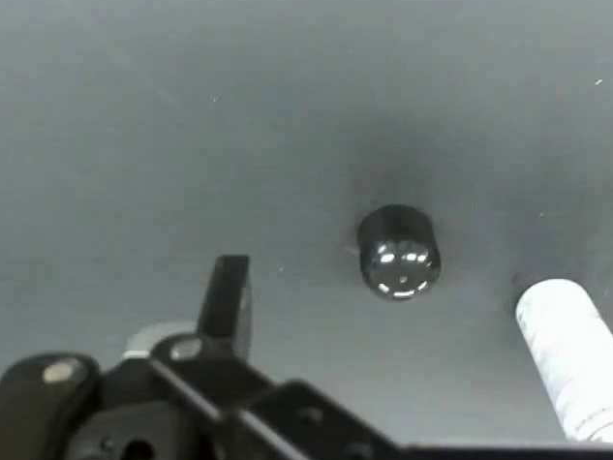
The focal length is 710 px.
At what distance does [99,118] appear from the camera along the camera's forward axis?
45.4cm

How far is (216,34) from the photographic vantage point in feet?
1.40

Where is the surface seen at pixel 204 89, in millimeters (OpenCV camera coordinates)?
(-64, -88, 444)

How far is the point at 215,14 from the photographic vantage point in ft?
1.38

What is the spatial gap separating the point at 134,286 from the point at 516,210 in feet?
0.90

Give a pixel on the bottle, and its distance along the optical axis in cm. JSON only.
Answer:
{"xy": [583, 361], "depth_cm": 42.2}

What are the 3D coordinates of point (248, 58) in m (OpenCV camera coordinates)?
(-0.036, -0.106, 0.434)

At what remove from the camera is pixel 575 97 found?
0.44m

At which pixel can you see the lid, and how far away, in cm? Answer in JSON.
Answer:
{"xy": [401, 253], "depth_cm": 44.8}

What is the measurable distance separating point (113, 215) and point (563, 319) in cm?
30.8

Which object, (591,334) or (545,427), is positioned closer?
(591,334)

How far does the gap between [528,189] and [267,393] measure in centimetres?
40.7

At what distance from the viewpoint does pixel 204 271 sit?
0.51m

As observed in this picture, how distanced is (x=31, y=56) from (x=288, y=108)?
161 millimetres

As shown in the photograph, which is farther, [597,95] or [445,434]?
[445,434]

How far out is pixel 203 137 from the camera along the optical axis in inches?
18.06

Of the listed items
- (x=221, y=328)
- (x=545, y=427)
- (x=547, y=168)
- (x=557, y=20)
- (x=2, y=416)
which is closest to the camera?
(x=2, y=416)

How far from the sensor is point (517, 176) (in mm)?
468

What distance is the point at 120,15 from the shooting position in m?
0.42
